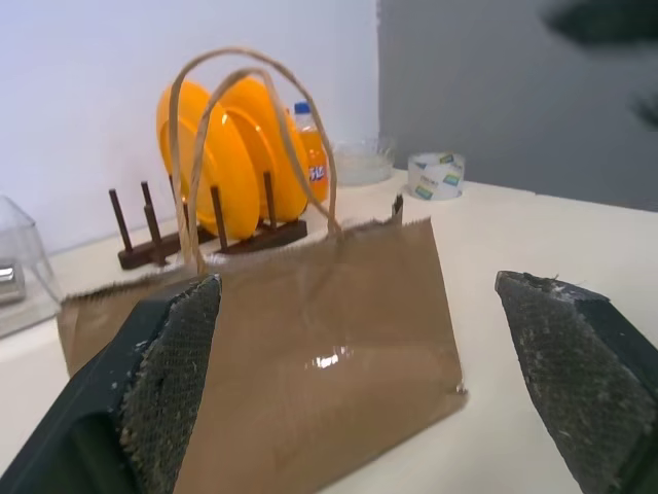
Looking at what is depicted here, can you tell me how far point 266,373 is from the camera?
200mm

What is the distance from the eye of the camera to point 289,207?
1.637 feet

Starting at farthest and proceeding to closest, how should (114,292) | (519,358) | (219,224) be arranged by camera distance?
(219,224) → (114,292) → (519,358)

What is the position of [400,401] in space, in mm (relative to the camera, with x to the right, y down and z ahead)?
(40, 86, 226)

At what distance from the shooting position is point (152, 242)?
0.497 m

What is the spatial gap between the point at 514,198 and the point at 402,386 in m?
0.496

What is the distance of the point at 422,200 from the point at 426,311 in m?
0.433

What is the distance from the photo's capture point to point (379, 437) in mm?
222

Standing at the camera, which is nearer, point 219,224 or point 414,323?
point 414,323

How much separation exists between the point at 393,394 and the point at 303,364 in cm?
5.6

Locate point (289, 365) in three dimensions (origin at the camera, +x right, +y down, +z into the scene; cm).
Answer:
(-2.0, 5.9, 20.5)

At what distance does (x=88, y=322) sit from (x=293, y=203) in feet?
1.108

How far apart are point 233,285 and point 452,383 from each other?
0.144 meters

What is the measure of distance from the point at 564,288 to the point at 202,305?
0.253 ft

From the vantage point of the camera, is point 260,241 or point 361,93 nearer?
point 260,241

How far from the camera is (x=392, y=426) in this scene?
22.5cm

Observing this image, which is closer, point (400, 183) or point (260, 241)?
point (260, 241)

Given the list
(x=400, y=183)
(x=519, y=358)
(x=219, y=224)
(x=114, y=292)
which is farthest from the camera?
(x=400, y=183)

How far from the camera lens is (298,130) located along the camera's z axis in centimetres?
60.8

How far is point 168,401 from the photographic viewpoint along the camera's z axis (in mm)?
71

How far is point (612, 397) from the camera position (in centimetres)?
6.4

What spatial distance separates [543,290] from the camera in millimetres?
83

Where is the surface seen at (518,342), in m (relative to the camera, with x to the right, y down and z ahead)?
(0.044, 0.022, 0.094)
